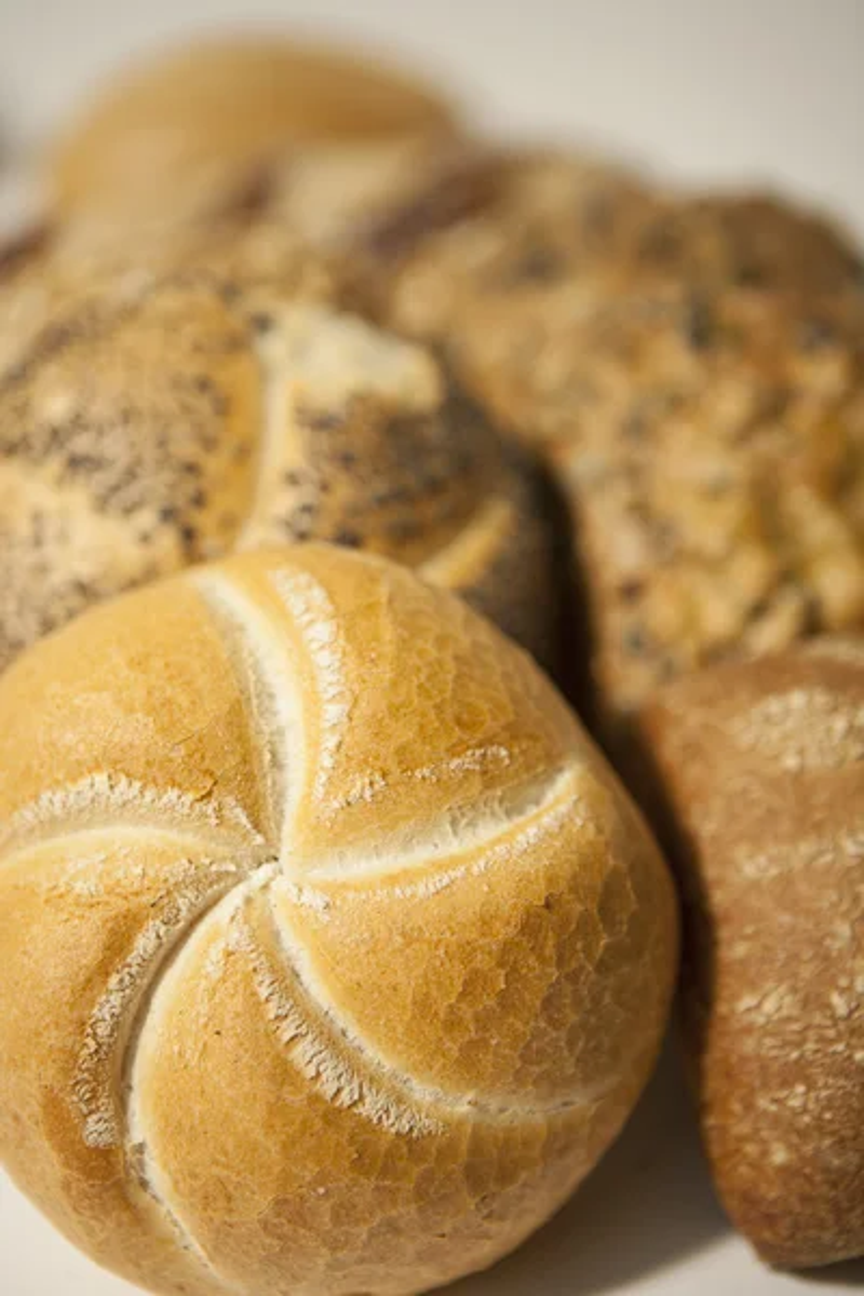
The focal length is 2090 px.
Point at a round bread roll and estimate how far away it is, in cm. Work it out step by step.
Location: (225, 119)
Edges: (52, 163), (415, 81)
Size in the image = √((415 - 52)² + (163 - 81)²) = 372 px
Real size ≈ 8.5 cm
Distance = focal length × real size / size in the image = 2090 × 8.5 / 372 = 47.8 cm
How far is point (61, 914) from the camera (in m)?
0.277
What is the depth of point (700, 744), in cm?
31.2
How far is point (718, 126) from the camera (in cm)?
51.6
